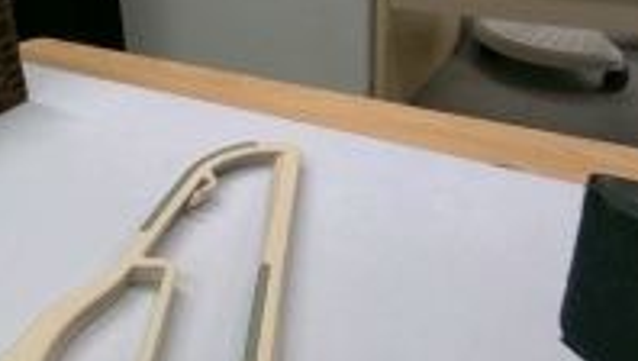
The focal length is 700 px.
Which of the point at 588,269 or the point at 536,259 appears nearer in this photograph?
the point at 588,269

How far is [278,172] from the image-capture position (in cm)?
45.7

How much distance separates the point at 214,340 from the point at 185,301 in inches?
1.31

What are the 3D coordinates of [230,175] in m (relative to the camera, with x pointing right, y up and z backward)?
(-0.060, 0.003, -0.471)

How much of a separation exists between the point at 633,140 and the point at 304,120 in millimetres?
1309

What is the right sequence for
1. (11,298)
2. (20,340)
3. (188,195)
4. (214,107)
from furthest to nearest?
(214,107) → (188,195) → (11,298) → (20,340)

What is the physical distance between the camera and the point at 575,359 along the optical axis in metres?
0.336

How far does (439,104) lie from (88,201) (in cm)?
150.4

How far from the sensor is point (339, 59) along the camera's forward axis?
1675 millimetres

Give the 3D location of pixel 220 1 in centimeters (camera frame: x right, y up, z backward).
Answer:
(-24.1, 43.8, -168.9)

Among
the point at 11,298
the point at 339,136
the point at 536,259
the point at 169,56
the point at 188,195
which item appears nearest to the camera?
the point at 11,298

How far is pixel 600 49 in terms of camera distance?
6.175 ft

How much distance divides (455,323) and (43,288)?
0.217 meters

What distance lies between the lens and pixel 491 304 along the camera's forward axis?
36.6 centimetres

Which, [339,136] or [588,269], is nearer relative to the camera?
[588,269]

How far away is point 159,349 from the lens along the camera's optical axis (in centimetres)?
33.2

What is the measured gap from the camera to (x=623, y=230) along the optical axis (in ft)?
0.307

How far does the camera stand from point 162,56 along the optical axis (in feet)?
5.983

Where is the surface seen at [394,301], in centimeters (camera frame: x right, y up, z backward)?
(3.6, -6.1, -36.8)

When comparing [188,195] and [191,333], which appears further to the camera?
[188,195]

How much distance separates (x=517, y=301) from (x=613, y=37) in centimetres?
190.5

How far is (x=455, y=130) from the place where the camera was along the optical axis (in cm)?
55.5

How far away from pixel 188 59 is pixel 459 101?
0.700m
